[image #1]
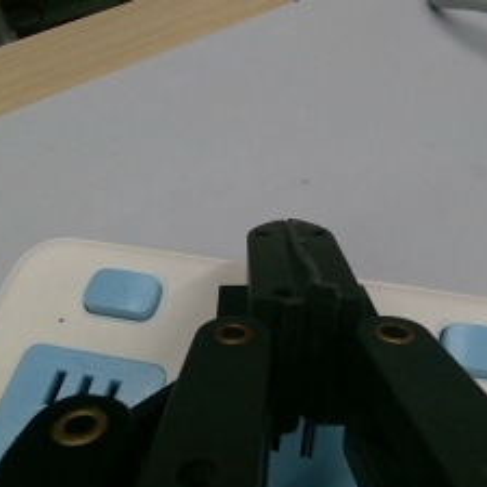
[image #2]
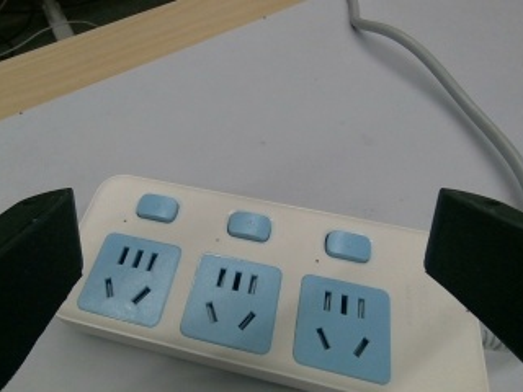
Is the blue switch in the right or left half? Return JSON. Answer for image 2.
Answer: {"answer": "right"}
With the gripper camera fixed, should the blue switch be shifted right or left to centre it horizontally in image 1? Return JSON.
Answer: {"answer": "right"}
